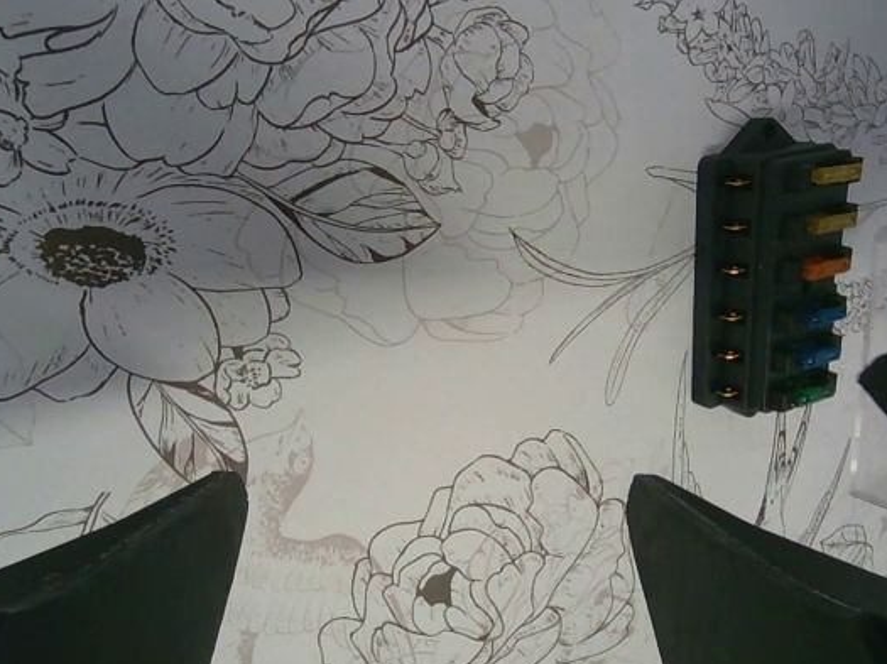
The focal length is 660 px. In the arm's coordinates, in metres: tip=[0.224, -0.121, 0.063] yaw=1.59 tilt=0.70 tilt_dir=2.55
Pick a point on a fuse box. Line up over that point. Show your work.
Fuse box: pixel (772, 208)
Going straight down, the gripper lands at: (336, 409)
Gap right in the image ≈ 0.145 m
Gap up in the image ≈ 0.057 m
Image right, in the arm's axes = (cos(yaw), sin(yaw)) = (cos(1.59), sin(1.59)) = (-0.019, 1.000)
Image up, in the arm's axes = (-sin(yaw), cos(yaw)) = (-1.000, -0.019)
Move = gap right * image right + gap up * image up = 0.145 * (-0.019, 1.000) + 0.057 * (-1.000, -0.019) = (-0.060, 0.144) m
Goal = tip + move = (0.224, -0.121) + (-0.060, 0.144) = (0.164, 0.023) m
Distance to move = sqrt((-0.060)^2 + 0.144^2) = 0.156 m
Lined up to begin with (within 0.02 m)? 0.156 >= 0.02, so no
